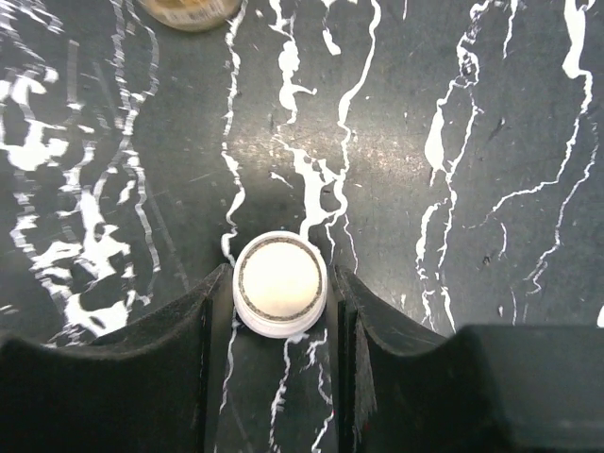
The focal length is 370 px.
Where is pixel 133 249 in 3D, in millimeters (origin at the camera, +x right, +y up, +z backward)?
(-78, -9, -170)

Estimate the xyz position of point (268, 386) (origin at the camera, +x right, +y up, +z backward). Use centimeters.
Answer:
(-1.7, -7.6, -17.9)

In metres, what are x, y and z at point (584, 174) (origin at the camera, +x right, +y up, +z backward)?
(0.132, 0.026, -0.171)

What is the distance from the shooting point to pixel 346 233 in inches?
6.75

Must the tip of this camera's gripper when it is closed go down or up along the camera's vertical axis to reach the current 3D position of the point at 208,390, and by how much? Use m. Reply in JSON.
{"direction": "down", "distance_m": 0.021}

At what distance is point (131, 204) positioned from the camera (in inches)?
6.58

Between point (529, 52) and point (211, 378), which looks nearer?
point (211, 378)

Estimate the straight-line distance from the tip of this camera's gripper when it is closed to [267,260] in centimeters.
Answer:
0.7

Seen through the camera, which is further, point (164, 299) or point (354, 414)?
point (164, 299)

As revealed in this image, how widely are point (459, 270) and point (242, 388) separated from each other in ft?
0.388

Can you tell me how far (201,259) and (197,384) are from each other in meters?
0.097

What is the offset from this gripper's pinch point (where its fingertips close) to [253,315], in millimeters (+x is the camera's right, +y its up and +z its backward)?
(-11, -17, 2)

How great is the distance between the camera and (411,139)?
6.58 inches

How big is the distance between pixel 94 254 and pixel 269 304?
0.285ft

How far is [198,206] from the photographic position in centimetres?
16.8

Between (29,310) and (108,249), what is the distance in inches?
1.89

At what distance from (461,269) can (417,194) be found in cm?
4.2

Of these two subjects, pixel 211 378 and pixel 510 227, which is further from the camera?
pixel 510 227

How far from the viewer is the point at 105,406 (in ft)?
0.155

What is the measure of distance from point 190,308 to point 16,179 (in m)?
0.129

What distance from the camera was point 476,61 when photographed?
164mm

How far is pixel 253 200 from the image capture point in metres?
0.168

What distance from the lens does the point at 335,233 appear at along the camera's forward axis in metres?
0.171

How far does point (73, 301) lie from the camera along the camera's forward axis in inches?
6.76

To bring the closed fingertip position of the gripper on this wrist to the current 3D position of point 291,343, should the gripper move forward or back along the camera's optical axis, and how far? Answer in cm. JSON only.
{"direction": "forward", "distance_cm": 2.8}
